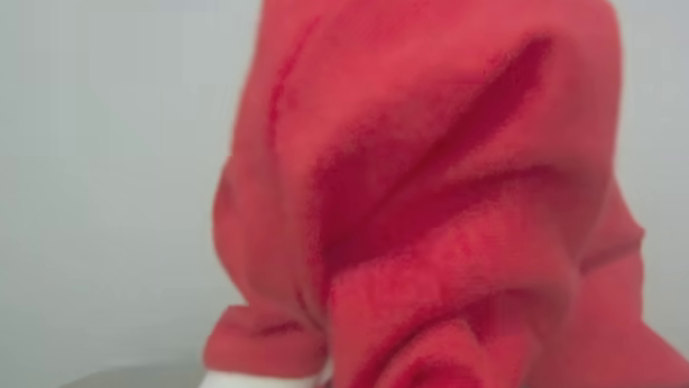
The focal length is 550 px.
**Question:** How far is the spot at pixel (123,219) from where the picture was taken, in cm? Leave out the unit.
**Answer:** 61.4

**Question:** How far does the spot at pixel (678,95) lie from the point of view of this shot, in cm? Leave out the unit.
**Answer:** 44.5

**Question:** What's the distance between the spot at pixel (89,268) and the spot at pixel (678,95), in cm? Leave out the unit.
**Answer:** 62.0

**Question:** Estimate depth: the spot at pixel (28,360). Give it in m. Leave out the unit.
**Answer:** 0.715

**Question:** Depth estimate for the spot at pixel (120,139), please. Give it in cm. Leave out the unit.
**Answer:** 58.6

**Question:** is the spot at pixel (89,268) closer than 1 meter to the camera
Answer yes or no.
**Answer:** Yes.

